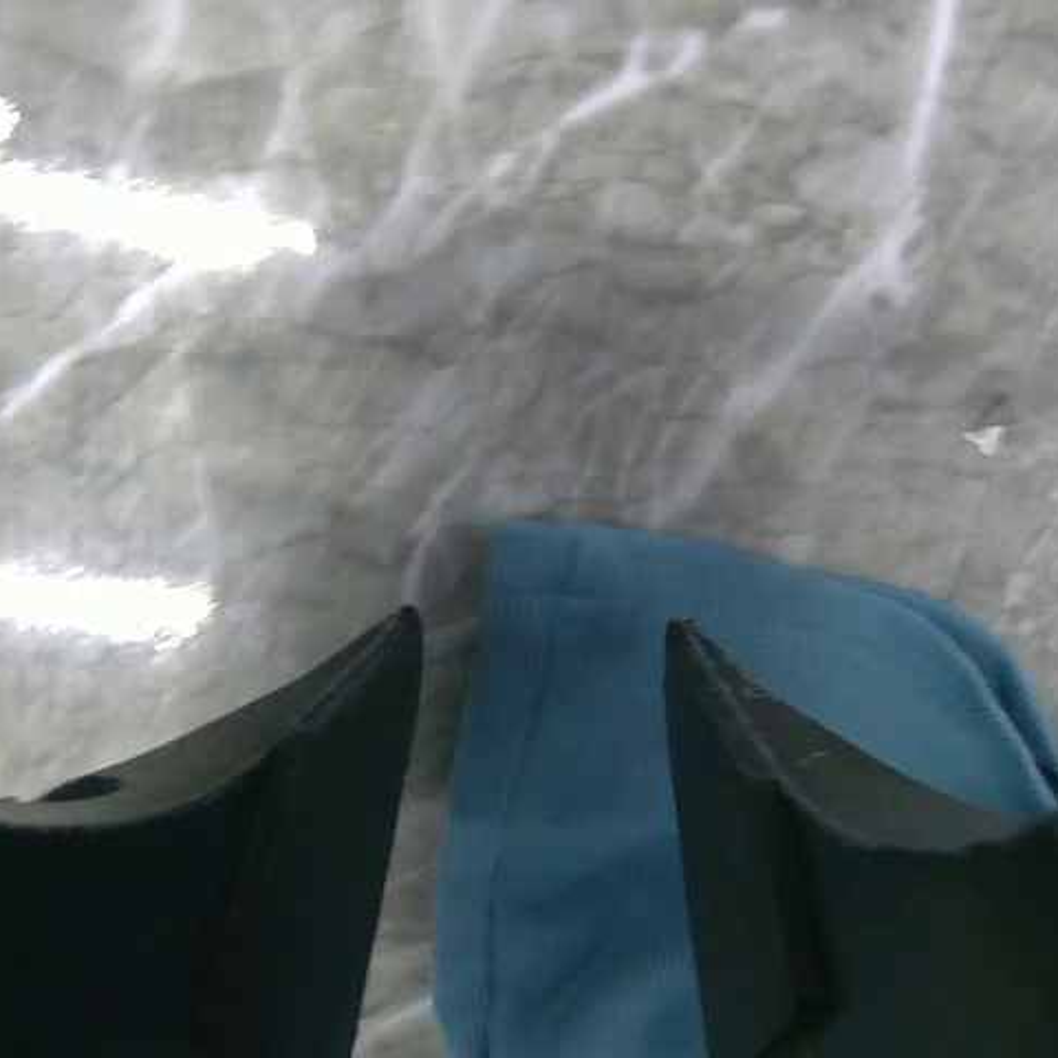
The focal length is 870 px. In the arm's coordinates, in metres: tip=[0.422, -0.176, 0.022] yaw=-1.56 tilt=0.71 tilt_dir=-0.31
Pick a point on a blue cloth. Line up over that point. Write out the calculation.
Blue cloth: pixel (565, 957)
Spot straight below the gripper: (531, 624)
Error right in the image ≈ 0.006 m
Error up in the image ≈ -0.068 m
Image right, in the arm's axes = (cos(yaw), sin(yaw)) = (cos(-1.56), sin(-1.56)) = (0.011, -1.000)
Image up, in the arm's axes = (-sin(yaw), cos(yaw)) = (1.000, 0.011)
Move = error right · image right + error up · image up = 0.006 · (0.011, -1.000) + (-0.068) · (1.000, 0.011) = (-0.068, -0.007) m
Goal = tip + move = (0.422, -0.176) + (-0.068, -0.007) = (0.354, -0.183) m
Distance to move = √((-0.068)² + (-0.007)²) = 0.068 m
Lined up before the move (within 0.02 m)? 0.068 ≥ 0.02, so no
